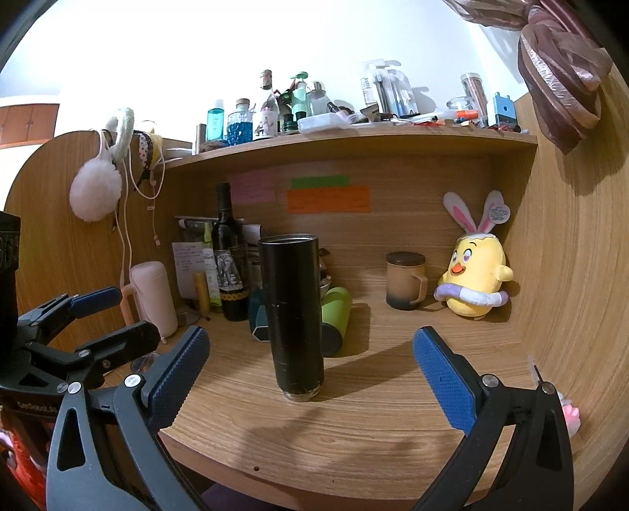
> If the picture were rotated 90 degrees clockwise, would the brown mug appear above or below the wine bottle located at x=228, y=240?
below
> Which side of the tall black cylindrical cup, right or left in the camera view, faces away from the brown mug?
left
